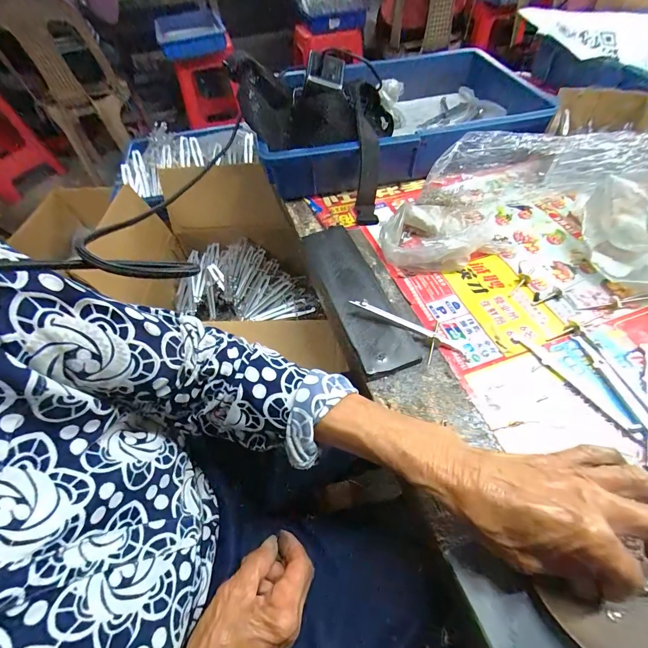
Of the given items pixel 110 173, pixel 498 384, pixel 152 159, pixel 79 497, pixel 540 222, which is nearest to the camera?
pixel 79 497

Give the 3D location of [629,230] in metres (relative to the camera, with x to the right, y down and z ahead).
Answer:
(0.383, -0.117, 0.419)

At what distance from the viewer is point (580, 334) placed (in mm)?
330

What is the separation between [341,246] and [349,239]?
20 millimetres

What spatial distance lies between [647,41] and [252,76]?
0.772 metres

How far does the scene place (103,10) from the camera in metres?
1.717

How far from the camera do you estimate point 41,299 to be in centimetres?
17.7

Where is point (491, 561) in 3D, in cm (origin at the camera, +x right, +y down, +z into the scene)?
(11.5, 16.3, 22.9)

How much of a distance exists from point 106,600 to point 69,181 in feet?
9.269

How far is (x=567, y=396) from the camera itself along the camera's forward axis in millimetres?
299

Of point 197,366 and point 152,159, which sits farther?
point 152,159

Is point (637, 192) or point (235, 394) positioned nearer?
point (235, 394)

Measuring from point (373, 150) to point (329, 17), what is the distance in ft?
7.871

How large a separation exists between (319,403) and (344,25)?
2.824 metres

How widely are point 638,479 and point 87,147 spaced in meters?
2.631

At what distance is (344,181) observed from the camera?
498 millimetres

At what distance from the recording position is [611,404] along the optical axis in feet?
0.951

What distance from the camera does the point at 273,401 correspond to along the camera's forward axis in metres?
0.246

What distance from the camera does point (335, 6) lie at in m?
2.128

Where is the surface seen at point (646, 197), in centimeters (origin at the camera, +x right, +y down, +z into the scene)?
(32.8, -12.8, 33.9)

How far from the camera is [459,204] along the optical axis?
454 mm

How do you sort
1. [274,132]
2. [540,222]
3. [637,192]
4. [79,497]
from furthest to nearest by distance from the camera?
[274,132]
[540,222]
[637,192]
[79,497]

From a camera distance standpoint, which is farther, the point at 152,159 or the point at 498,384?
the point at 152,159
